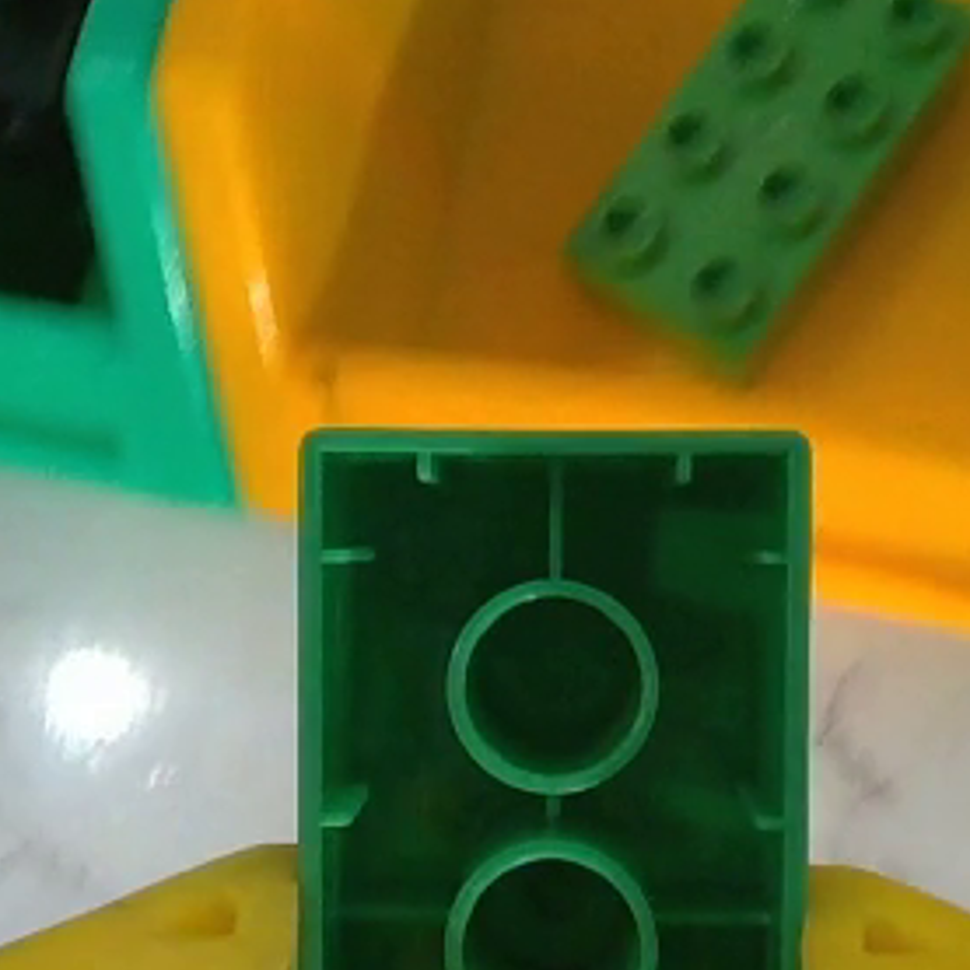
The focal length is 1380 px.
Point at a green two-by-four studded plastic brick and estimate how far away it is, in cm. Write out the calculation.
Pixel: (555, 625)
Endpoints: (304, 833), (804, 836)
Size in the image = √((804 − 304)² + (836 − 833)²) = 500 px
Physical size ≈ 3.0 cm
Depth = focal length × physical size ÷ size in the image = 1380 × 3.0 ÷ 500 = 8.3 cm
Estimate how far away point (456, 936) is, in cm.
8.1
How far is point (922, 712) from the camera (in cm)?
19.7
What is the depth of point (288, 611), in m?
0.22
